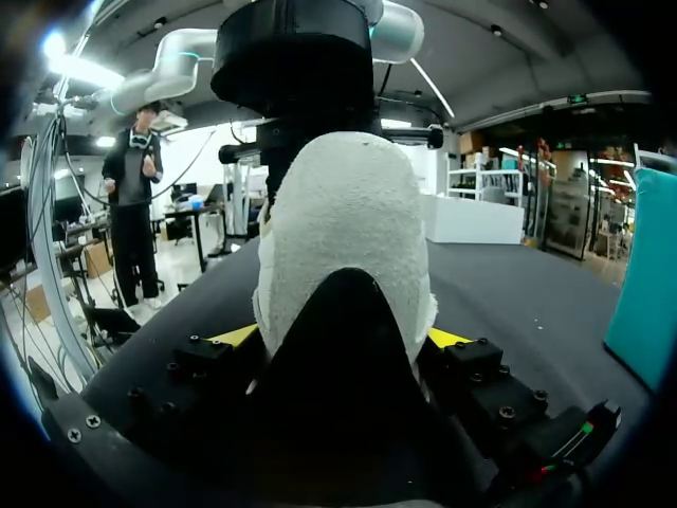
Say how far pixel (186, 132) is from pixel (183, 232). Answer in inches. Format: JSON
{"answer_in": 102.7}
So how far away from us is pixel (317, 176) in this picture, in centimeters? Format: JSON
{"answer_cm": 7.0}
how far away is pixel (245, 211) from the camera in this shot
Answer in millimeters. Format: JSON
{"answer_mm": 2078}
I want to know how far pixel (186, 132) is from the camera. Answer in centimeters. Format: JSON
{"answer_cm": 389.2}
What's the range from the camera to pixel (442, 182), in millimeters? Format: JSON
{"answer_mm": 4535}
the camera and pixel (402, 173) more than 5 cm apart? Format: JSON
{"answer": true}
